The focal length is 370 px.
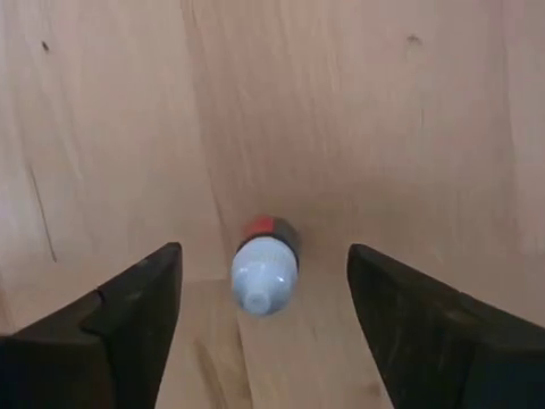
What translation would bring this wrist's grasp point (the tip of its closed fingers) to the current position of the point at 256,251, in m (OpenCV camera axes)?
(-0.004, -0.007, -0.018)

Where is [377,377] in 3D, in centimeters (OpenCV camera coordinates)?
(3.6, 6.0, 13.0)

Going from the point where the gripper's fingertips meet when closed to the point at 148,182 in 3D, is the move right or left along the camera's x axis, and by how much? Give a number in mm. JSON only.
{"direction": "left", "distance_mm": 43}

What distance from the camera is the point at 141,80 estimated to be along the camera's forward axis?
0.394ft

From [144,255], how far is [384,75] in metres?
0.100

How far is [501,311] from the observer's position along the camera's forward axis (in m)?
0.071

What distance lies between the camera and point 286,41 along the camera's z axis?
11.5 centimetres

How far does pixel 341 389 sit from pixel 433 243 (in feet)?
0.196

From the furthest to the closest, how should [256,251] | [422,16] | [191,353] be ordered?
[191,353]
[422,16]
[256,251]

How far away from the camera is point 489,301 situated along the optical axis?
0.406 feet

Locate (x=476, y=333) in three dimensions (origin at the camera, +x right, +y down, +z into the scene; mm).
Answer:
(33, 21, 64)

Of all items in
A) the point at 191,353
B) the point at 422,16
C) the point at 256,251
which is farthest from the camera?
the point at 191,353

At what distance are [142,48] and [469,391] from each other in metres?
0.125

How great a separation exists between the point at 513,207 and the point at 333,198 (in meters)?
0.054

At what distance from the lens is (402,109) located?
0.116 meters

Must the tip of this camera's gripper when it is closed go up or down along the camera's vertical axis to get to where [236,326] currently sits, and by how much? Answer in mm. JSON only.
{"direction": "down", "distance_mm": 25}

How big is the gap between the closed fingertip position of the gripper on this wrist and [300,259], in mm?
19

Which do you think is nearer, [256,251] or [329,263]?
[256,251]

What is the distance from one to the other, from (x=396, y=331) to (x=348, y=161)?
54 millimetres

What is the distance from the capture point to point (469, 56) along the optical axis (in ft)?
0.370

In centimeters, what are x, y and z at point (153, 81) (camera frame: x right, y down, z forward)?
(-4.0, -4.1, 12.0)

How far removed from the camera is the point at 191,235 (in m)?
0.127

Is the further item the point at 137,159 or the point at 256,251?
the point at 137,159

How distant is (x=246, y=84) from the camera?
118 mm

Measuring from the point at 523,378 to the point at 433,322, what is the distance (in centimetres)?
2.0

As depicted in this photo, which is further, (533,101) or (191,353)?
(191,353)

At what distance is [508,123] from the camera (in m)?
0.115
